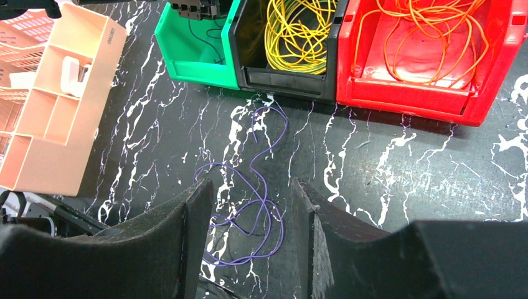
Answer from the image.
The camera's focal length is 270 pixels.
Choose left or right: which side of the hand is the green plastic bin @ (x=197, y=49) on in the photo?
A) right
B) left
B
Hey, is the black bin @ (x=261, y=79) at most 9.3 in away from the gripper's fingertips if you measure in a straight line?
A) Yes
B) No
A
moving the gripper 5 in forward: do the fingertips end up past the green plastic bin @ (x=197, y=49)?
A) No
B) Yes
A
